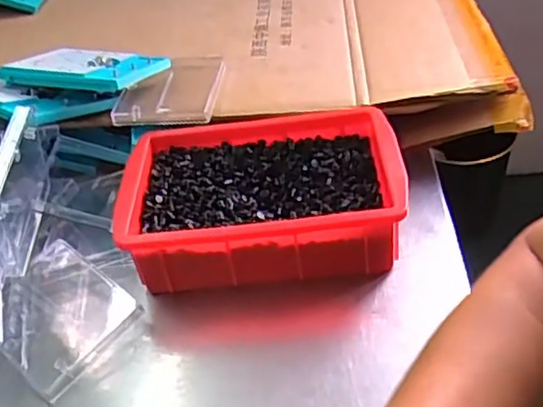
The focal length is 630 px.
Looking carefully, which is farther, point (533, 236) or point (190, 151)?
point (190, 151)

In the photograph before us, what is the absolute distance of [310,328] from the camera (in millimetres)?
465

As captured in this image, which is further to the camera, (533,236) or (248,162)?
(248,162)

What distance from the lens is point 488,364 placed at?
0.984ft

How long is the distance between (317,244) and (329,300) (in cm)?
5.2

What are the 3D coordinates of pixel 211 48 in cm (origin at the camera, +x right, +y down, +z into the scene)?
(-5.9, -15.1, 61.2)

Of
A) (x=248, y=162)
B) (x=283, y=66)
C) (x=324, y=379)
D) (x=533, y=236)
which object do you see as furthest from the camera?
(x=283, y=66)

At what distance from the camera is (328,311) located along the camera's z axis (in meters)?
0.460

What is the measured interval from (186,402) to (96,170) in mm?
259

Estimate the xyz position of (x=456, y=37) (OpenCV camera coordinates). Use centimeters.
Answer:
(17.6, -15.9, 60.4)

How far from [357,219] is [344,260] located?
4.6 cm

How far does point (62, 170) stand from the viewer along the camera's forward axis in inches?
22.44

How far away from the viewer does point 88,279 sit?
481 millimetres

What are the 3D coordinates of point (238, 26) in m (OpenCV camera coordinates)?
(-0.035, -0.186, 0.659)

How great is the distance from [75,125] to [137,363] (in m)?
0.227

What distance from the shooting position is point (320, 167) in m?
0.493

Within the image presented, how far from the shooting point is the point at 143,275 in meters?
0.457

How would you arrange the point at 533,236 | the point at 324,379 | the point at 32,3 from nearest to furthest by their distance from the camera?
the point at 533,236 < the point at 324,379 < the point at 32,3

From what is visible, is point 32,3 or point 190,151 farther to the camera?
point 32,3

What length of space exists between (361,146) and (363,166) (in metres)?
0.026

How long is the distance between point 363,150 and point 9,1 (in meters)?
0.473

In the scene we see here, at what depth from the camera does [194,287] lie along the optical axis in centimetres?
45.9

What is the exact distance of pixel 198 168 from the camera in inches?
19.60
